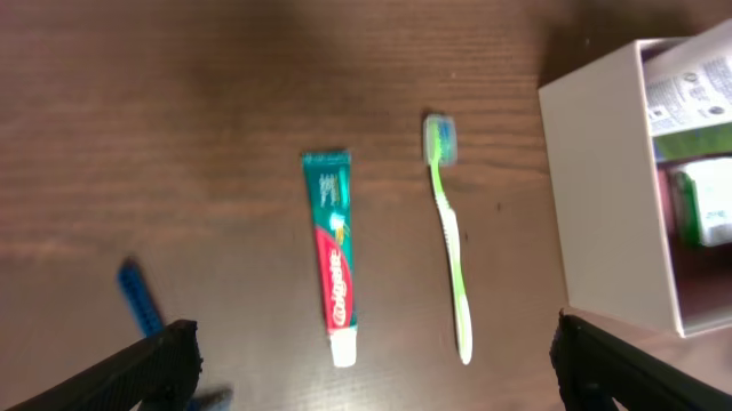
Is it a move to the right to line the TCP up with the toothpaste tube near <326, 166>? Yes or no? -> no
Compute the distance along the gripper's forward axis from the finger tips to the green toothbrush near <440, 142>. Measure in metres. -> 0.201 m along the approach axis.
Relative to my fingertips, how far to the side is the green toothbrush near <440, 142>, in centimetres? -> My estimate is 5.4 cm to the right.
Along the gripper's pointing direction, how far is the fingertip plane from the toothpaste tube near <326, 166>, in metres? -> Approx. 0.178 m.
